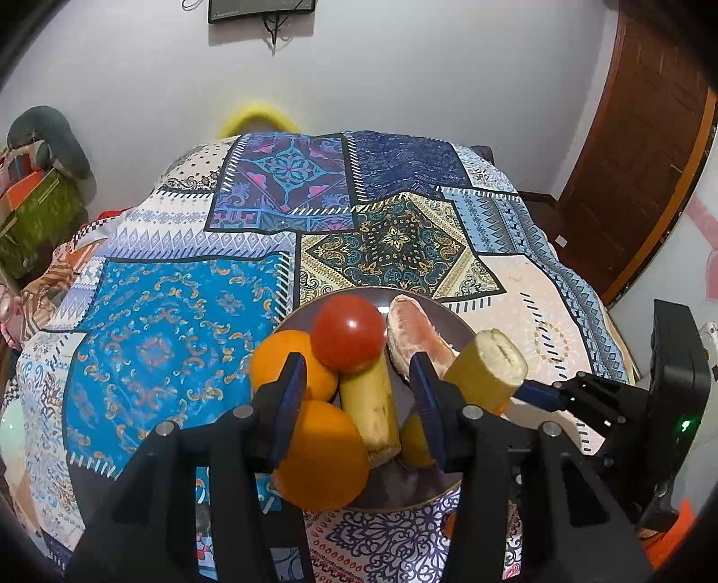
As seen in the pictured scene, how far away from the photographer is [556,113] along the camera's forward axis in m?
1.136

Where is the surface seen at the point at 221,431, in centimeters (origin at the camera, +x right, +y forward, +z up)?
(-3.8, 6.2, -4.0)

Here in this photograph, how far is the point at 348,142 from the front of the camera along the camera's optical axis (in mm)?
460

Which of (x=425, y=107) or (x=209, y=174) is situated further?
(x=425, y=107)

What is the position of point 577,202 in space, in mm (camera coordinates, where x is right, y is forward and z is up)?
(1571, 1467, 629)

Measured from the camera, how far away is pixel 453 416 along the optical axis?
0.249 ft

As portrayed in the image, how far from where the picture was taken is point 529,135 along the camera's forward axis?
1267mm

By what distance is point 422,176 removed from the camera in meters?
0.400

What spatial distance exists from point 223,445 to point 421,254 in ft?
0.988

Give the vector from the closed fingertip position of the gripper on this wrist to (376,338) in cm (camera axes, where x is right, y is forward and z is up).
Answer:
(1.1, 4.3, 0.3)

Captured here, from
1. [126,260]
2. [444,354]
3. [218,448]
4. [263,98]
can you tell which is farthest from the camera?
[263,98]

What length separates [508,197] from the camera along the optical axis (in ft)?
1.402

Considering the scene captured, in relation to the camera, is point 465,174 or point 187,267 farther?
point 465,174

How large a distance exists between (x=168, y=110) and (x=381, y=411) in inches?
50.05

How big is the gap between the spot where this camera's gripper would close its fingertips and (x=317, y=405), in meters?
0.036

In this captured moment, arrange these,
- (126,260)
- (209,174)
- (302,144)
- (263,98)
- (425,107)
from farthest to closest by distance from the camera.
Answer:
1. (425,107)
2. (263,98)
3. (302,144)
4. (209,174)
5. (126,260)

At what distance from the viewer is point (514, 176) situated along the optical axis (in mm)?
1515

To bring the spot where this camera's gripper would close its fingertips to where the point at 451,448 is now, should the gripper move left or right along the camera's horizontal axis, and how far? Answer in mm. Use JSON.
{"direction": "right", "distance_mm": 26}

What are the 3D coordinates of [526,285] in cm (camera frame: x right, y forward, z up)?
(20.7, 30.0, 0.4)

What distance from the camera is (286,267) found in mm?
286

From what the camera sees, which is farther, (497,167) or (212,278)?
(497,167)

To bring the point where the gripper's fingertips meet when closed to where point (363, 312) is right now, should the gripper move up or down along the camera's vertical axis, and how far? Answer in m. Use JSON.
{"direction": "up", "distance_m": 0.020}

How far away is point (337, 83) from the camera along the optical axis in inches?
35.53

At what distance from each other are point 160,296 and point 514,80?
1674mm

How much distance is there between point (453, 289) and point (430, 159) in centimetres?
26.6

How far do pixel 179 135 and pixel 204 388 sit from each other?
1.173 meters

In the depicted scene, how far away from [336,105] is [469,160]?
0.815 m
